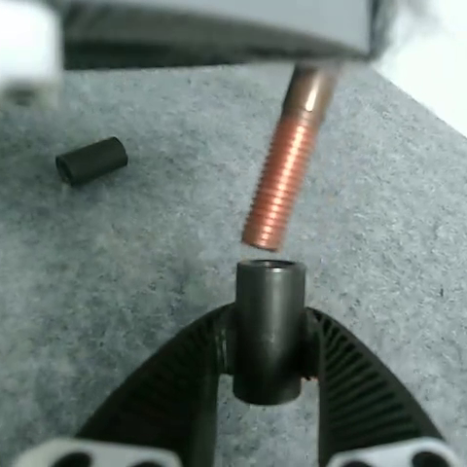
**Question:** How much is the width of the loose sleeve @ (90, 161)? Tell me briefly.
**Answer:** 1.9 cm wide.

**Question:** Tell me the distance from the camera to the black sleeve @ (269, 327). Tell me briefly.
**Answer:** Maybe 11.2 cm.

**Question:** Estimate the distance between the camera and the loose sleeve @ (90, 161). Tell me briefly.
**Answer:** Around 23.3 cm.

